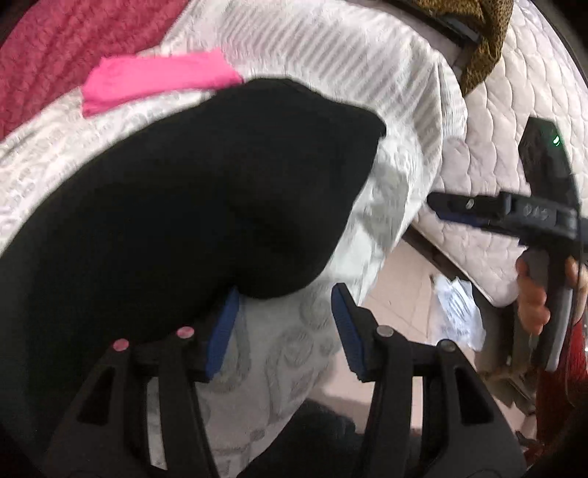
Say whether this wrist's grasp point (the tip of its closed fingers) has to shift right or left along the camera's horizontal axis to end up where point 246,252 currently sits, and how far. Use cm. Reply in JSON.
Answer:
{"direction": "left", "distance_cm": 2.1}

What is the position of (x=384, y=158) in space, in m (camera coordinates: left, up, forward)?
(-0.120, 0.092, 0.246)

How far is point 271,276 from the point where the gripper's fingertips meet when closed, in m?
0.017

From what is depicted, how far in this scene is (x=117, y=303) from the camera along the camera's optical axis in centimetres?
8.8

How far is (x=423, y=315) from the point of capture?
0.701 m

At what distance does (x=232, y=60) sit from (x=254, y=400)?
21.63 inches

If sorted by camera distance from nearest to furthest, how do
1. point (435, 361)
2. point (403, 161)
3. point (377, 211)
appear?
point (435, 361) < point (377, 211) < point (403, 161)

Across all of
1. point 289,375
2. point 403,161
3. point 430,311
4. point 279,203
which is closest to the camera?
point 289,375

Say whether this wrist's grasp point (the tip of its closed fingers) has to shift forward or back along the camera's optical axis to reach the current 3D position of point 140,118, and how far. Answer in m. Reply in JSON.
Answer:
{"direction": "forward", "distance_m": 0.091}

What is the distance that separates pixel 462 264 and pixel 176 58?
3.649ft

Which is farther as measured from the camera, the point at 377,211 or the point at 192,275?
the point at 377,211

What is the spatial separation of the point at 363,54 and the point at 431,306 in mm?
866

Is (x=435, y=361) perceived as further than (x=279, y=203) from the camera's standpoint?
No

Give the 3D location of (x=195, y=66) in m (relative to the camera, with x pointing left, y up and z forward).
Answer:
(0.168, 0.313, 0.311)

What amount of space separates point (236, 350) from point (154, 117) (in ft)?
0.940

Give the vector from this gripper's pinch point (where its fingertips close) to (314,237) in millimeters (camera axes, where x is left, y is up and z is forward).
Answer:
(-17, 33, 0)

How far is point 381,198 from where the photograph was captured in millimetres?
194

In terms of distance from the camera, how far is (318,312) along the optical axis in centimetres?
12.8

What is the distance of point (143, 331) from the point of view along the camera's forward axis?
0.088 meters

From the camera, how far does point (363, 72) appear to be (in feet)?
1.065

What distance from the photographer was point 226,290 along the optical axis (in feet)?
0.368

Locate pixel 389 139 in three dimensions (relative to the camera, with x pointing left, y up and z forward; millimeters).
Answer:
(-161, 146, 300)

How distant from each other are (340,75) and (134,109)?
0.356m

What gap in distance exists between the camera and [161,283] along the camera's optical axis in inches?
3.92

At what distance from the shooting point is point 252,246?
12.2cm

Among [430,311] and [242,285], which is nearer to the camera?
[242,285]

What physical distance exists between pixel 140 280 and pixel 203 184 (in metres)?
0.067
